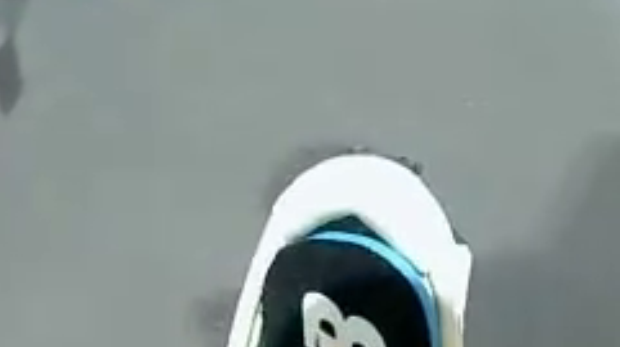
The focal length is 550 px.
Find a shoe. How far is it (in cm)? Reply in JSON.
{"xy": [361, 271], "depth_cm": 15.5}
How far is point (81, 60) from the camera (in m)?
0.30
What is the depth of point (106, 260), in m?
0.27
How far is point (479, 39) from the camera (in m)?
0.29
